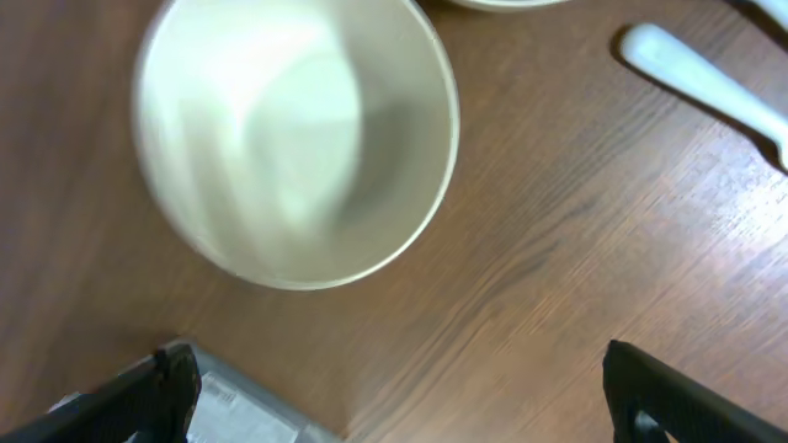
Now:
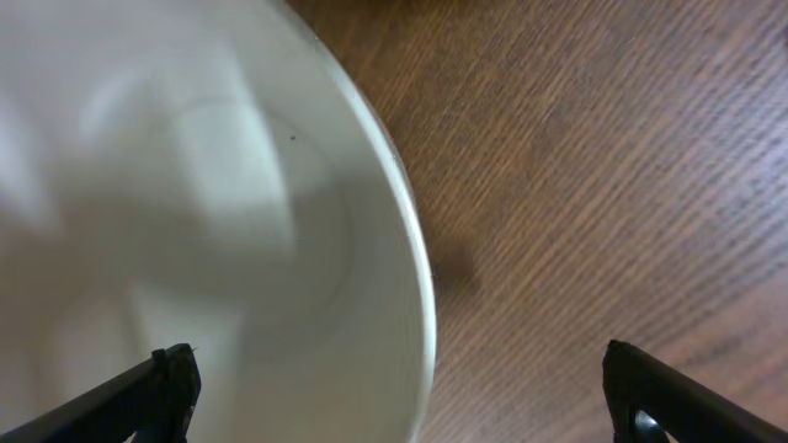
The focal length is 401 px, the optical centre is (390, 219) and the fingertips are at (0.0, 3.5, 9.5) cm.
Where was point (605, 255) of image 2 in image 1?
[531, 151]
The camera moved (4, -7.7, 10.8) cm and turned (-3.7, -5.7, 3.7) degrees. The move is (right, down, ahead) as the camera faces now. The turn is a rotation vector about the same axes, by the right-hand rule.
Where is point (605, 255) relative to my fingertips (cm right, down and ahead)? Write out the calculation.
Match in image 1: (531, 151)
Lens distortion: small
Without the rotation = (531, 151) rotated by (3.7, 5.7, -3.7) degrees = (574, 110)
Disparity in y = 110 - 255 = -145 px
Pixels from centre = 110 - 219 = -109 px
Depth = (focal length · move down - pixels from centre · move ahead) / disparity = (401 · (-7.7) - (-109) · 10.8) / (-145) = (-3087.7 - (-1177.2)) / (-145) = -1910.5 / (-145) = 13.2 cm
Right of the camera = (x - centre x) · depth / focal length = (605 - 390) · 13.2 / 401 = 7.1 cm
Down from the camera = (y - centre y) · depth / focal length = (255 - 219) · 13.2 / 401 = 1.2 cm
Offset = (right, down, depth) - fingertips = (7.1, 1.2, 13.2) - (0.0, 3.5, 9.5) = (7.1, -2.3, 3.7) cm
If I closed now, would that point be between the fingertips? no
